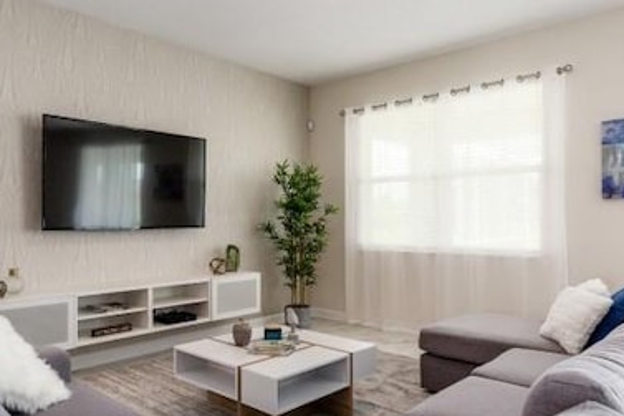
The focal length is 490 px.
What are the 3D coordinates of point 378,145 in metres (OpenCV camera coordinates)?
(0.63, -0.61, 4.90)

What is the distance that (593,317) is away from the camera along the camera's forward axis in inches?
104

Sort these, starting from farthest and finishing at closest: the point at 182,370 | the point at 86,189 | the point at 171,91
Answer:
the point at 171,91
the point at 86,189
the point at 182,370

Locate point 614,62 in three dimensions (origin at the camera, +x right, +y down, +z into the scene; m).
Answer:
(2.13, -1.03, 3.68)

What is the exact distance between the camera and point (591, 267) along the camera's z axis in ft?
12.3

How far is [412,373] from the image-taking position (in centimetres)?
342

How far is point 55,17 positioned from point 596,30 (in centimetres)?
388

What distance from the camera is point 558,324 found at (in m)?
2.74

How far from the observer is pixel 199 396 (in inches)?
113

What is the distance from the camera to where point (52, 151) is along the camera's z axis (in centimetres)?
324

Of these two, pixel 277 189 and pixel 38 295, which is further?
pixel 277 189

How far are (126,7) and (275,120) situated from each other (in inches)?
78.5

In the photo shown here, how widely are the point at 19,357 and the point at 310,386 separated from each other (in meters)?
1.44

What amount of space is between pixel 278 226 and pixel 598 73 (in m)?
2.99

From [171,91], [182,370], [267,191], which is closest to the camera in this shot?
[182,370]

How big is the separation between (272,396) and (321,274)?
10.5 ft

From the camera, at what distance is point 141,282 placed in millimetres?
3654

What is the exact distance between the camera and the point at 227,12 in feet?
11.6

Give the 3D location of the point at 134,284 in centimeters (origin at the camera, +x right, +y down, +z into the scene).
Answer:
(-133, 57, 357)

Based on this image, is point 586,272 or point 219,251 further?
point 219,251

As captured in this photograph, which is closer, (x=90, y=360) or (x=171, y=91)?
(x=90, y=360)

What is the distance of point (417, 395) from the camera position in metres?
3.02

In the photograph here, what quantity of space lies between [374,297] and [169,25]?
3.07 meters
